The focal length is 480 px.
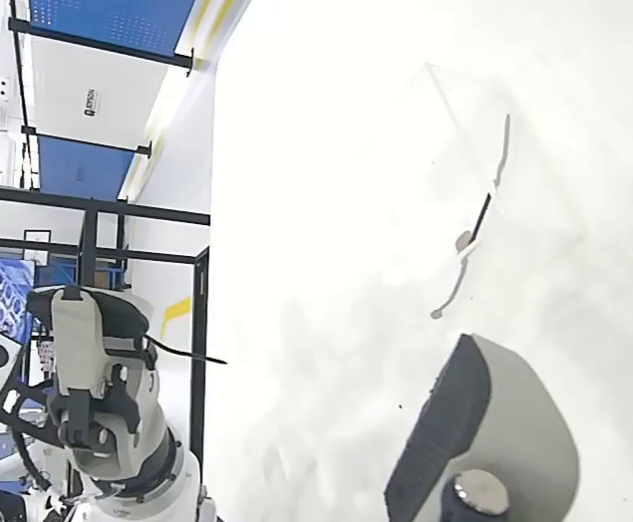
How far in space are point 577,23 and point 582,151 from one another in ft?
0.185

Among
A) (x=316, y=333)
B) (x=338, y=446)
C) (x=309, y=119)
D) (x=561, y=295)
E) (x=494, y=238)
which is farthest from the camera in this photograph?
(x=309, y=119)

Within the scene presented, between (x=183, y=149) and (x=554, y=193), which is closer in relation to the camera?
(x=554, y=193)

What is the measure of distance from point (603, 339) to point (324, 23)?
0.352 metres

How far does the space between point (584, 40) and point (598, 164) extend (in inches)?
2.16

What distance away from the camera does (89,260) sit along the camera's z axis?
96.9 cm

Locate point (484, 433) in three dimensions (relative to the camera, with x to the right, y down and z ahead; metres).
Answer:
(0.028, 0.030, 0.083)

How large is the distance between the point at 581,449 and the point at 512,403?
13.4cm

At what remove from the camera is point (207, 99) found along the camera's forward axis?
137.71 inches

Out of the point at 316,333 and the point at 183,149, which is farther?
the point at 183,149

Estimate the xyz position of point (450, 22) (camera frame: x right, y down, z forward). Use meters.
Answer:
(0.074, -0.130, 0.297)

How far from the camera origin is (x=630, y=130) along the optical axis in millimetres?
200

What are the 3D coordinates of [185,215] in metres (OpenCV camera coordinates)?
(-0.308, -0.087, 1.111)

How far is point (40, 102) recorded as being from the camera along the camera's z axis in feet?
13.447

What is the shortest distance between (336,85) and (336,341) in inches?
8.10

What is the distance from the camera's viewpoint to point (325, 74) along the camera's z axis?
426mm

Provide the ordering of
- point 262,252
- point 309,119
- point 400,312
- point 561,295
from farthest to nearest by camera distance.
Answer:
point 262,252 → point 309,119 → point 400,312 → point 561,295

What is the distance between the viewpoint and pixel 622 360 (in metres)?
0.187

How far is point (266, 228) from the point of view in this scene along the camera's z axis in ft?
1.621

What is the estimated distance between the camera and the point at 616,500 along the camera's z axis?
0.584ft

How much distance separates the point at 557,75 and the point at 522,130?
0.025 meters

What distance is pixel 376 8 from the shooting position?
36.8 centimetres
